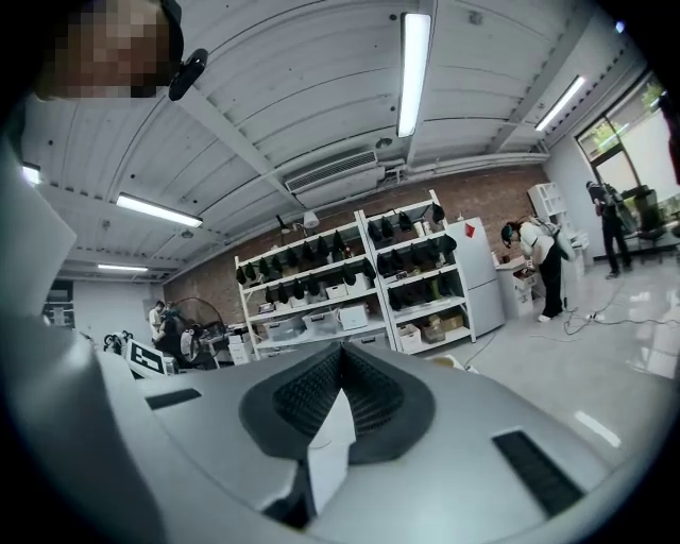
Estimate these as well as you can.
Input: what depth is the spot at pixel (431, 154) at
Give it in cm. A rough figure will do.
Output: ~245 centimeters.
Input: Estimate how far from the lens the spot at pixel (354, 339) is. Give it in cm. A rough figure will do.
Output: ~212 centimeters.
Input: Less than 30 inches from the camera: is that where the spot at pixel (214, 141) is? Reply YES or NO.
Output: NO.
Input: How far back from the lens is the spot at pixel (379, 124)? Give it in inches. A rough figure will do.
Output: ~68 inches.
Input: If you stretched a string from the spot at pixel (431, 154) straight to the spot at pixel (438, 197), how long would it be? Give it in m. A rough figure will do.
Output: ~0.86 meters.
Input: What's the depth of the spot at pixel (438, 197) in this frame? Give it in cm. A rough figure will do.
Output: ~264 centimeters.
